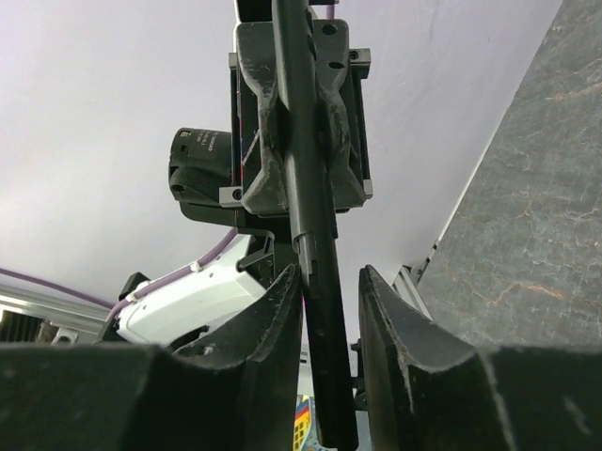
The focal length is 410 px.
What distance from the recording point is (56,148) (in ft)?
2.31

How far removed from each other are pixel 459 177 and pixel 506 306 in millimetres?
322

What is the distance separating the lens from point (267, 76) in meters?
0.18

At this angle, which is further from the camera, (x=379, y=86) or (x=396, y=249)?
(x=396, y=249)

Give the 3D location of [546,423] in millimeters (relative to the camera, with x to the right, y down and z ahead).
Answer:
(19, 15, 29)

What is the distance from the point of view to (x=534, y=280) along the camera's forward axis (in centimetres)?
45.1

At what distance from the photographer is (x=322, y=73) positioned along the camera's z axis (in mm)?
182

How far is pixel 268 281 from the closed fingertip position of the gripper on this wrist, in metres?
0.21

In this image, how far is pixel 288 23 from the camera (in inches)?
5.47

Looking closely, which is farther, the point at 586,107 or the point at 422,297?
the point at 422,297

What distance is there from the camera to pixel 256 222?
323mm

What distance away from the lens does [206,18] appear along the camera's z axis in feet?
2.07

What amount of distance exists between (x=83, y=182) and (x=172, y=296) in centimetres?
43.5

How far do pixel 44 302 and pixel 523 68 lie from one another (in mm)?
961

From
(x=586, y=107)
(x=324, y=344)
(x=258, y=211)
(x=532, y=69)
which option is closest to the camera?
(x=324, y=344)

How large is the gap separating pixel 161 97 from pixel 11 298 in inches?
18.42

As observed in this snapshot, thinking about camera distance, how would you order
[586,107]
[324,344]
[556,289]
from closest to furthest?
[324,344]
[556,289]
[586,107]

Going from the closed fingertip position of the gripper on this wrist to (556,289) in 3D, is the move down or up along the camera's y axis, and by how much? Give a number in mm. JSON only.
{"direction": "down", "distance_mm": 52}

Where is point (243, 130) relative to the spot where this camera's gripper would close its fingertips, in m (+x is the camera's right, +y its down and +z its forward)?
(-0.040, -0.066, 0.061)

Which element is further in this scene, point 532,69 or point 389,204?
point 389,204

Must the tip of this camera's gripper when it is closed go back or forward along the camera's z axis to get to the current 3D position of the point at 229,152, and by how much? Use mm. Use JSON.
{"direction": "forward", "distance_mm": 165}

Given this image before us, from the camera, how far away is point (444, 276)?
2.117 ft

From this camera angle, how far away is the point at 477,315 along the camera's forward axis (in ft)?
1.75

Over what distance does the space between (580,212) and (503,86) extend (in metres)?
0.35

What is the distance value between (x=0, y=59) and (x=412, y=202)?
2.301 ft

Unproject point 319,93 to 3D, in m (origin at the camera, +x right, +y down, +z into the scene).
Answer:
(0.007, -0.045, 0.138)

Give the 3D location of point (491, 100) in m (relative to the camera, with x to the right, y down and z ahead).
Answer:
(0.334, -0.220, 0.684)
